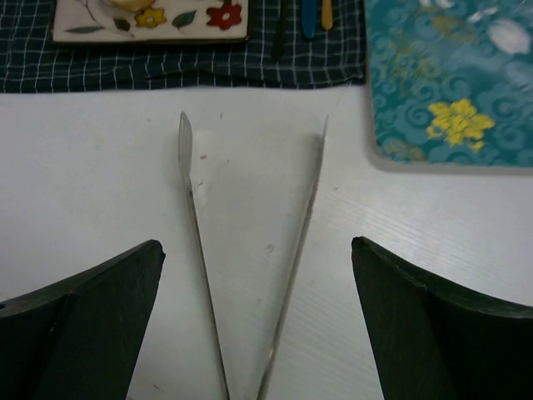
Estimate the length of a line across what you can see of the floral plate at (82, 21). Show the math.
Real size ≈ 20.1 cm
Opposite edges: (53, 21), (247, 21)
Size in pixels = 247 − 53 = 194 px
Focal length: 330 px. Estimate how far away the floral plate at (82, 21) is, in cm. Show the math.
Depth = focal length × real size ÷ size in pixels = 330 × 20.1 ÷ 194 = 34.2 cm
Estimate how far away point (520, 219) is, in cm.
29.6
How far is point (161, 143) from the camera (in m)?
0.320
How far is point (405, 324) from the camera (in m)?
0.092
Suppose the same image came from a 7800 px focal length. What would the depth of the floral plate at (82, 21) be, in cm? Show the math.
Depth = focal length × real size ÷ size in pixels = 7800 × 20.1 ÷ 194 = 808.1 cm
